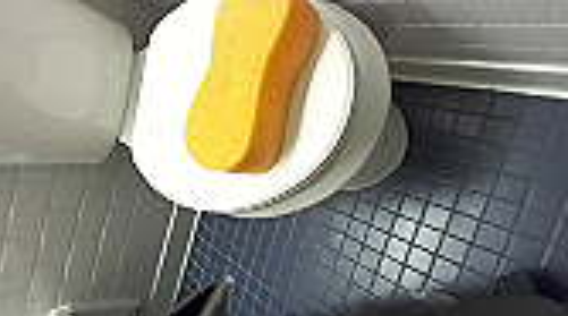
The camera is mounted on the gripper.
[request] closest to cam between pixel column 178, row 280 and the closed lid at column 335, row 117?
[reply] the closed lid at column 335, row 117
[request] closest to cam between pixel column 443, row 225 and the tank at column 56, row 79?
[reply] the tank at column 56, row 79
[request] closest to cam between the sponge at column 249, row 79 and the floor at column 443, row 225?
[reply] the sponge
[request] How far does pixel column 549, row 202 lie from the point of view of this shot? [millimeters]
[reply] 537 mm
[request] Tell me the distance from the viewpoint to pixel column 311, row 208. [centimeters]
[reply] 84 cm
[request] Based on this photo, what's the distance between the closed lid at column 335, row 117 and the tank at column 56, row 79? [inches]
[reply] 21 in
